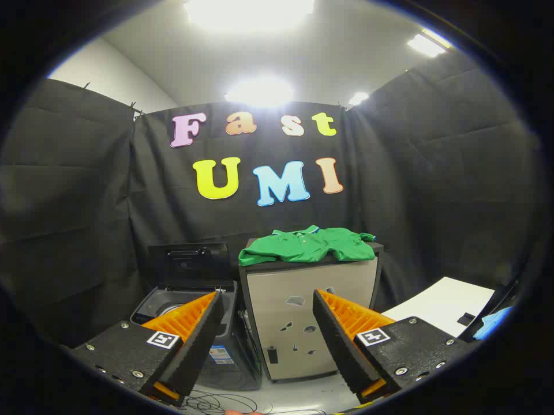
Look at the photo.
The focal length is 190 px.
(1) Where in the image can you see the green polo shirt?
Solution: 309,244
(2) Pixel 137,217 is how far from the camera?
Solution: 94.0 centimeters.
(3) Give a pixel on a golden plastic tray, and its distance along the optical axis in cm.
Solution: No golden plastic tray in this image.
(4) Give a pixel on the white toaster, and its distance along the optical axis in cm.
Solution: Not in this picture.
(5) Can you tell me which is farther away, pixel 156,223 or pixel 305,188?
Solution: Pixel 305,188.
